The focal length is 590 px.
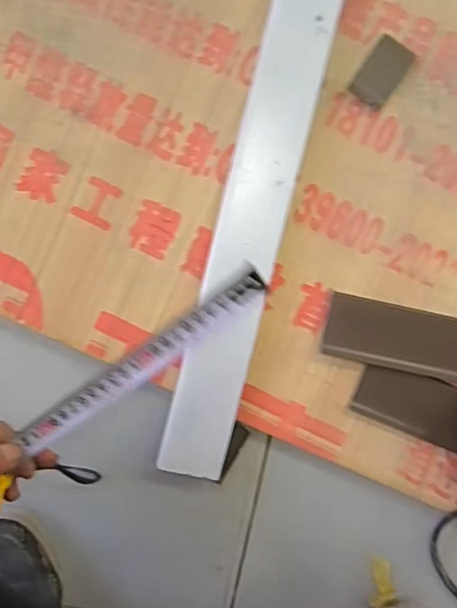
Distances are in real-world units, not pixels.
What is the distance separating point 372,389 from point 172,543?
0.24 metres

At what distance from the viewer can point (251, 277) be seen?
0.39 meters

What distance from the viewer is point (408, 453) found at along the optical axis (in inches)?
22.20

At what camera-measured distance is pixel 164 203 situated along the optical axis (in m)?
0.54

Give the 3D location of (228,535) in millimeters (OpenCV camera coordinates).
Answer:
(-1, 226, 571)

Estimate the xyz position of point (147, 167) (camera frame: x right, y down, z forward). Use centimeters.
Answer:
(-7.4, -12.4, 53.5)

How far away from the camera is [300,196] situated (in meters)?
0.55

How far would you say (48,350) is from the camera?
1.768 feet

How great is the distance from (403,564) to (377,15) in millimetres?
522

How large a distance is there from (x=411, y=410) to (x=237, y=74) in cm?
35.1

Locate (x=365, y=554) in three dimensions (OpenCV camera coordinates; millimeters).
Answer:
(137, 249, 586)

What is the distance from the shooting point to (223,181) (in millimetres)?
539

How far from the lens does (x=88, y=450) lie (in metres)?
0.55

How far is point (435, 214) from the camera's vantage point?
1.835 feet

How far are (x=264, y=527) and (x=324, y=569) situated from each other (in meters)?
0.08

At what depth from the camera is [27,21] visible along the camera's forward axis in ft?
1.72

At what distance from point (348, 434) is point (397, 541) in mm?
125

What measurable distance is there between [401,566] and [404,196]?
36.2cm
